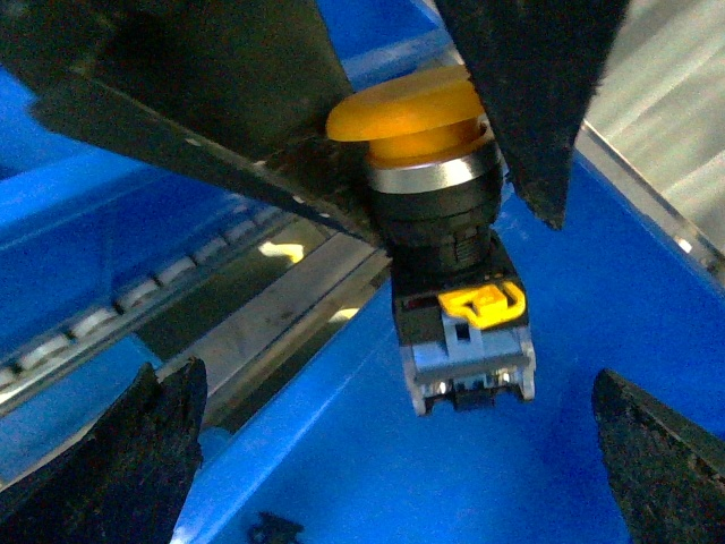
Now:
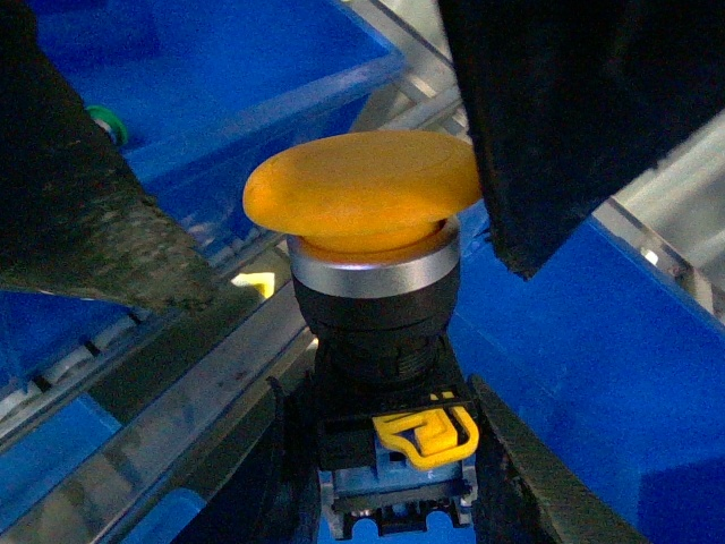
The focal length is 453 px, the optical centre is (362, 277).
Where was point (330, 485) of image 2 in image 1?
moved
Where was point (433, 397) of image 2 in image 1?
moved
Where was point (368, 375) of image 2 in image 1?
moved
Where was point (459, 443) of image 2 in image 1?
moved
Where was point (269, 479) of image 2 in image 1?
on the gripper
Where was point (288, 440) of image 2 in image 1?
on the gripper
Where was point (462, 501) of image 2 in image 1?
moved
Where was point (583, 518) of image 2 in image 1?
on the gripper
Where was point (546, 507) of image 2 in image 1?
on the gripper
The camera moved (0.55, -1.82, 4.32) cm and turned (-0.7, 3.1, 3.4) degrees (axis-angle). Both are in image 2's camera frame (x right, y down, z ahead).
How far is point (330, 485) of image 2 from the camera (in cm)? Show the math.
Match in image 1: it moved, so can't triangulate
Depth ≈ 8.1 cm
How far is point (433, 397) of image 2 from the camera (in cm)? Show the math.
Match in image 1: it moved, so can't triangulate
Depth ≈ 8.1 cm
